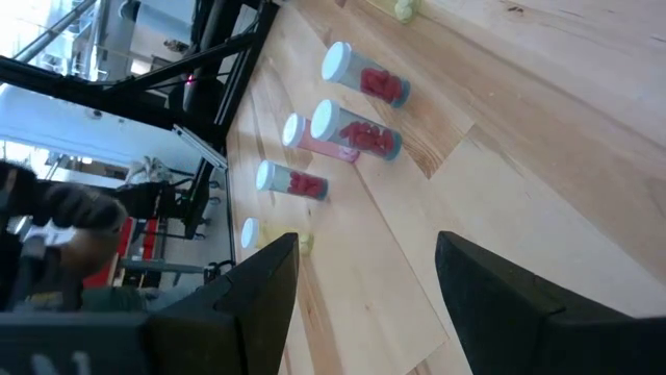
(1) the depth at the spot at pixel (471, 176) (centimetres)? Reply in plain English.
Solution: Along the camera's viewing axis, the spot at pixel (471, 176) is 17.9 centimetres out.
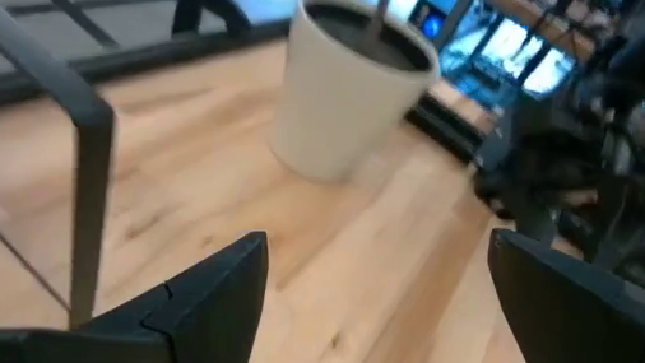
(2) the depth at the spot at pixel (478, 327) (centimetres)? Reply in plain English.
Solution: Along the camera's viewing axis, the spot at pixel (478, 327) is 35.4 centimetres out.
